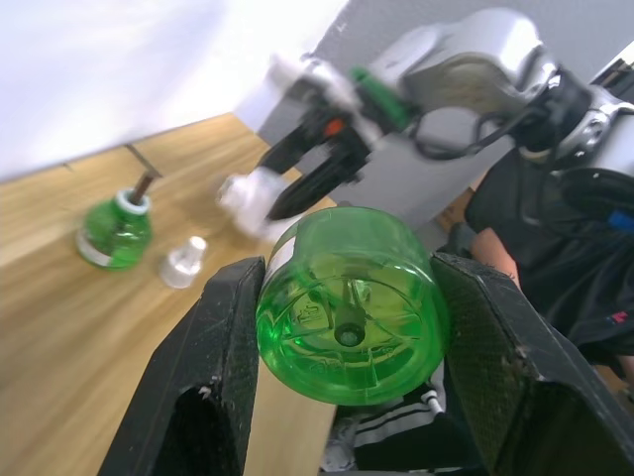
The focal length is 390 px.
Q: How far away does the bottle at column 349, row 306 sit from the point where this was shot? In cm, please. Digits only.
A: 9
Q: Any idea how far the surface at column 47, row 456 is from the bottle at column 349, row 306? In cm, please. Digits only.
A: 18
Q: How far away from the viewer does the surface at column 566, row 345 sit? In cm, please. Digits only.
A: 6
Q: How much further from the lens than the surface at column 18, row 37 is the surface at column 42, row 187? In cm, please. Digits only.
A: 8
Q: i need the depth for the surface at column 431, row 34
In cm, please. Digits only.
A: 28
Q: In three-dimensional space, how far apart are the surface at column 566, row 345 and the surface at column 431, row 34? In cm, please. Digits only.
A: 28
